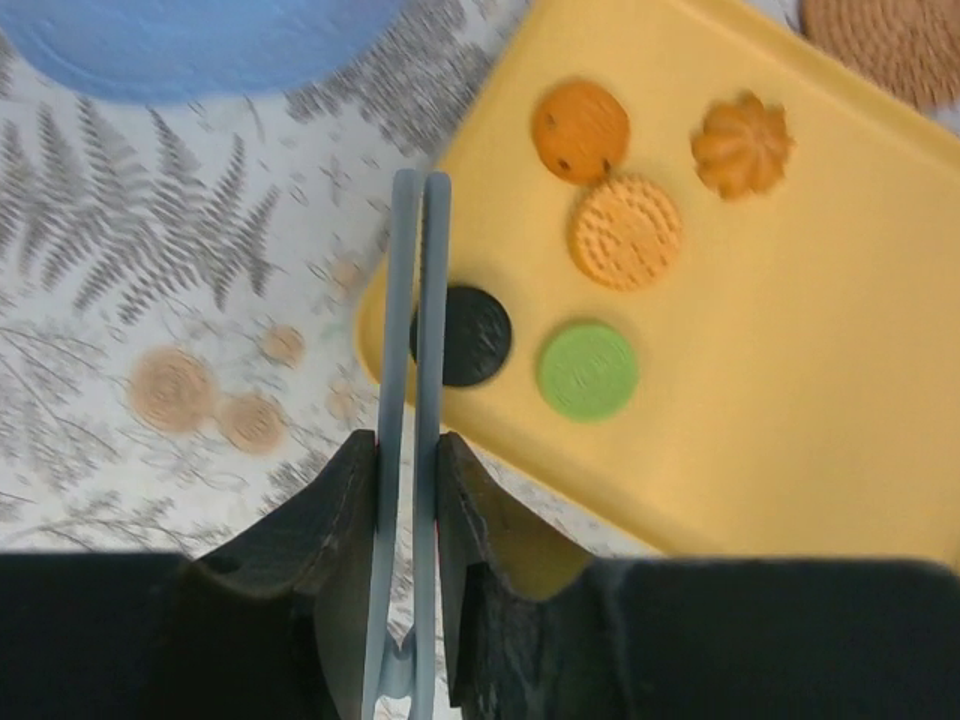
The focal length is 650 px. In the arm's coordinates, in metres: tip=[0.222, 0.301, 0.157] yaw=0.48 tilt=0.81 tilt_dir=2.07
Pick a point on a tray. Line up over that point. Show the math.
Tray: pixel (825, 428)
Spot straight below the gripper: (416, 384)
Error right in the picture ≈ 0.189 m
Error up in the picture ≈ -0.022 m
Picture right, in the arm's axes = (cos(yaw), sin(yaw)) = (cos(0.48), sin(0.48)) = (0.887, 0.462)
Picture up, in the arm's axes = (-sin(yaw), cos(yaw)) = (-0.462, 0.887)
Move = error right × picture right + error up × picture up = 0.189 × (0.887, 0.462) + (-0.022) × (-0.462, 0.887) = (0.178, 0.068) m
Target = tip + move = (0.222, 0.301) + (0.178, 0.068) = (0.400, 0.369) m
Distance to move = √(0.178² + 0.068²) = 0.191 m
Lined up before the move (within 0.02 m)? 0.191 ≥ 0.02, so no
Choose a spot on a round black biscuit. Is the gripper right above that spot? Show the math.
Round black biscuit: pixel (476, 318)
Spot straight below the gripper: (416, 384)
Error right in the picture ≈ 0.026 m
Error up in the picture ≈ 0.030 m
Picture right, in the arm's axes = (cos(yaw), sin(yaw)) = (cos(0.48), sin(0.48)) = (0.887, 0.462)
Picture up, in the arm's axes = (-sin(yaw), cos(yaw)) = (-0.462, 0.887)
Move = error right × picture right + error up × picture up = 0.026 × (0.887, 0.462) + 0.030 × (-0.462, 0.887) = (0.009, 0.039) m
Target = tip + move = (0.222, 0.301) + (0.009, 0.039) = (0.231, 0.340) m
Distance to move = √(0.009² + 0.039²) = 0.040 m
Lined up (within 0.02 m)? 0.040 ≥ 0.02, so no
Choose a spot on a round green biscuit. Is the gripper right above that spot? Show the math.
Round green biscuit: pixel (587, 374)
Spot straight below the gripper: (416, 384)
Error right in the picture ≈ 0.076 m
Error up in the picture ≈ 0.005 m
Picture right, in the arm's axes = (cos(yaw), sin(yaw)) = (cos(0.48), sin(0.48)) = (0.887, 0.462)
Picture up, in the arm's axes = (-sin(yaw), cos(yaw)) = (-0.462, 0.887)
Move = error right × picture right + error up × picture up = 0.076 × (0.887, 0.462) + 0.005 × (-0.462, 0.887) = (0.065, 0.040) m
Target = tip + move = (0.222, 0.301) + (0.065, 0.040) = (0.287, 0.341) m
Distance to move = √(0.065² + 0.040²) = 0.076 m
Lined up (within 0.02 m)? 0.076 ≥ 0.02, so no
